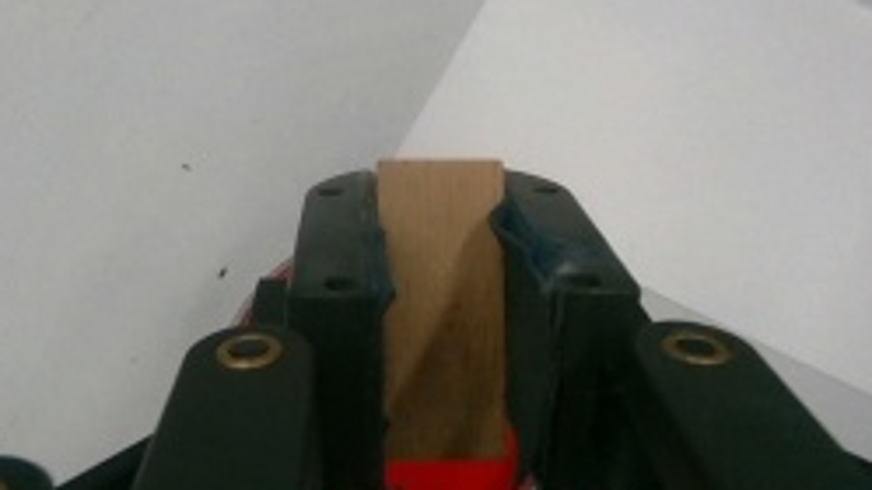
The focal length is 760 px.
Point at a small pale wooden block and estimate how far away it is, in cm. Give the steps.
Location: (436, 194)
Endpoints: (440, 161), (444, 455)
Apparent size = √((444 - 440)² + (455 - 161)²) = 294 px
Real size ≈ 4.0 cm
Distance from the camera = focal length × real size / apparent size = 760 × 4.0 / 294 = 10.3 cm
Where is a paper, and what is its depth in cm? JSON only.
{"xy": [782, 138], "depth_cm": 20.2}
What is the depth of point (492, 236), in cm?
10.2
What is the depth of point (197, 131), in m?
0.208
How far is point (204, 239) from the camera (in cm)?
19.9
